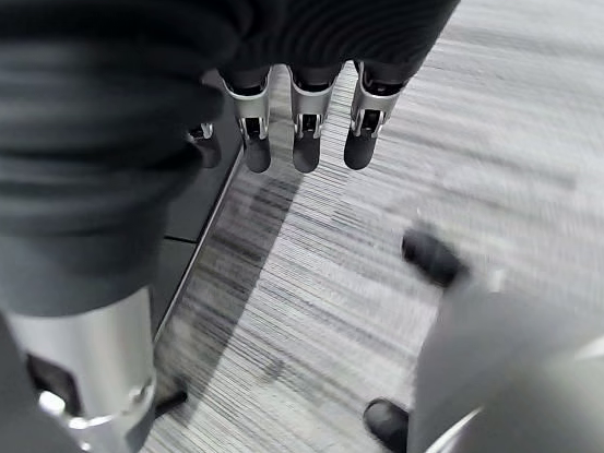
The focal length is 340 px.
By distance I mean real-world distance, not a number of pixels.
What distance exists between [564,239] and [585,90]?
0.812 feet

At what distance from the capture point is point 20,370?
0.823 ft

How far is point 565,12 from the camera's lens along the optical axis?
620mm

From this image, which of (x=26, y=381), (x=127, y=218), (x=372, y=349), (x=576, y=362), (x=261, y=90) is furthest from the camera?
(x=372, y=349)

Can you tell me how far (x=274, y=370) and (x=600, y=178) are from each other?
0.61 metres

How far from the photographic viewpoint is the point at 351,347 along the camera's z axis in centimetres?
59.7

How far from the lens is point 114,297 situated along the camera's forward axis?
6.1 cm

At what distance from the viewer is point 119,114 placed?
49 mm

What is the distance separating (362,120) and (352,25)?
8.0 cm

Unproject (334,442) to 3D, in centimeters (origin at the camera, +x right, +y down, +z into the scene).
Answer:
(5.4, 36.4, 57.5)

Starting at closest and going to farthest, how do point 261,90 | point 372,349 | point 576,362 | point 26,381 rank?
point 261,90 → point 576,362 → point 26,381 → point 372,349

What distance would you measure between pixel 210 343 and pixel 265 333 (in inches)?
4.76

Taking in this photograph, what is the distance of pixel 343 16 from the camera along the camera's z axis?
7.4 cm

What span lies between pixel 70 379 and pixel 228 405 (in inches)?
25.90

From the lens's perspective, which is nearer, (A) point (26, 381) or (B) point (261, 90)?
(B) point (261, 90)

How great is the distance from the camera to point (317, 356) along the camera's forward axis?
60.9 cm

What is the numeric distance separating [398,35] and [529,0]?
755 millimetres

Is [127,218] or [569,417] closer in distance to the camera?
[127,218]

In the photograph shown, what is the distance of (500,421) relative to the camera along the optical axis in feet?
0.58

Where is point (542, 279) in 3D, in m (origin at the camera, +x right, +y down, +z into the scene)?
(0.361, 0.082, 0.547)

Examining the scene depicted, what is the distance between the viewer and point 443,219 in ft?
1.97

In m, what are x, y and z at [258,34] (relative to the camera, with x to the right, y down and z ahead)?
(-0.010, -0.041, 0.074)

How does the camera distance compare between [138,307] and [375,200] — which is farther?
[375,200]
